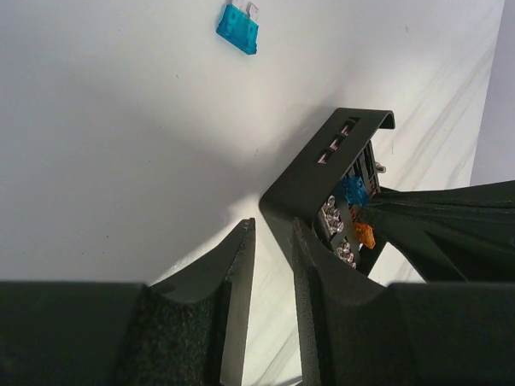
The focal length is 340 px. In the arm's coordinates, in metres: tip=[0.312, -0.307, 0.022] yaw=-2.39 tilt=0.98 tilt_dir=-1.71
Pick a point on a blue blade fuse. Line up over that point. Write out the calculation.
Blue blade fuse: at (237, 27)
Where the gripper would land: (259, 222)
Gap right in the image: about 0.001 m
Gap up in the image: about 0.080 m
Image right, in the arm's axes = (cos(yaw), sin(yaw)) = (cos(-2.39), sin(-2.39)) = (-0.731, -0.683)
Image up, in the arm's axes = (-sin(yaw), cos(yaw)) = (0.683, -0.731)
Move = gap right * image right + gap up * image up = 0.001 * (-0.731, -0.683) + 0.080 * (0.683, -0.731) = (0.054, -0.059) m
New position = tip + move = (0.312, -0.307) + (0.054, -0.059) = (0.366, -0.366) m
Length of the move = sqrt(0.054^2 + (-0.059)^2) = 0.080 m
Lined up before moving (within 0.02 m)? 0.080 >= 0.02, so no
